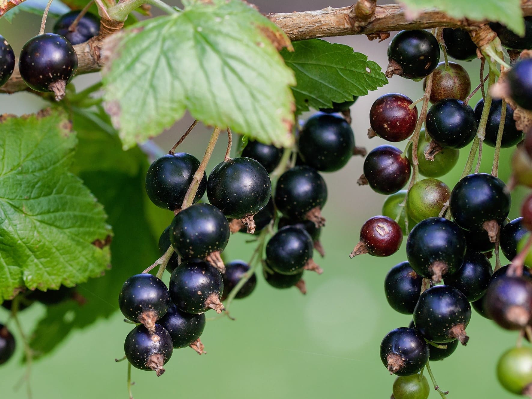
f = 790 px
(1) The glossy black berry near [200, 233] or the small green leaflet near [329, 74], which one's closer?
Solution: The glossy black berry.
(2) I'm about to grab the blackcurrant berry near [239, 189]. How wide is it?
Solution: Roughly 1.1 cm.
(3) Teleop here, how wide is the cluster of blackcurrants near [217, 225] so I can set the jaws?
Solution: Roughly 3.5 cm.
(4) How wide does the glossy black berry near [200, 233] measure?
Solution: Roughly 1.1 cm.
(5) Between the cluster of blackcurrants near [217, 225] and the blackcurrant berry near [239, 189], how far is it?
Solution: Roughly 0.8 cm.
